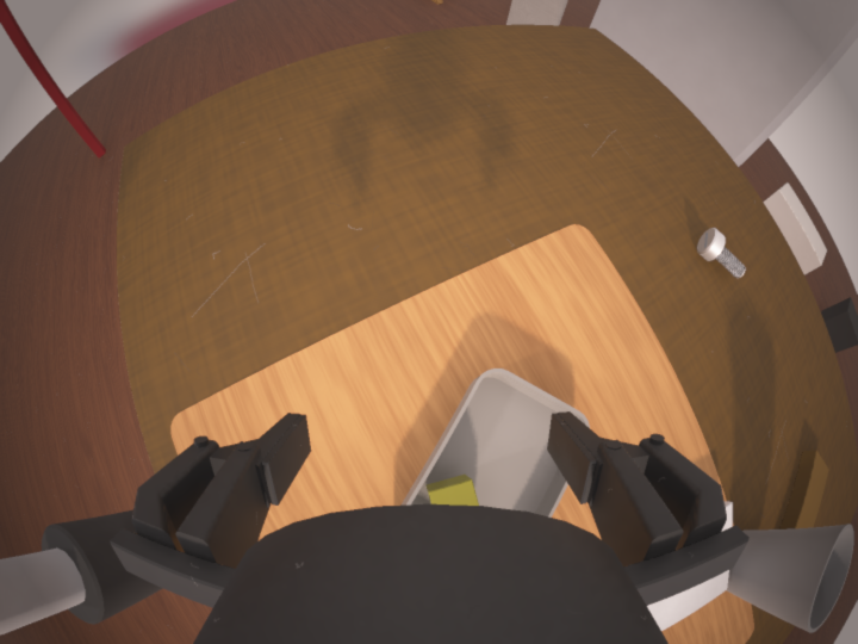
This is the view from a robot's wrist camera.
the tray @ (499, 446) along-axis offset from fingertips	7.6 cm.
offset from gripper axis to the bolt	26.0 cm to the right / 8.1 cm up.
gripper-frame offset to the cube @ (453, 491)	1.2 cm to the right / 5.6 cm down / 4.3 cm forward.
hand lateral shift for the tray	4.2 cm to the right.
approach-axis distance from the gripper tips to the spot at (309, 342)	9.9 cm.
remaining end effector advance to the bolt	13.5 cm.
